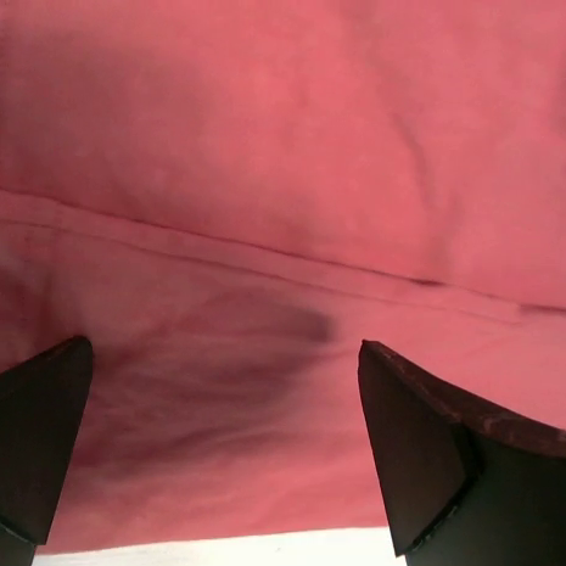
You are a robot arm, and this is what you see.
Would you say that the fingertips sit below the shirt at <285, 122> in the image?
Yep.
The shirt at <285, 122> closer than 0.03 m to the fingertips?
Nope.
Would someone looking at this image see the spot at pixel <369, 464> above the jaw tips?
Nope.
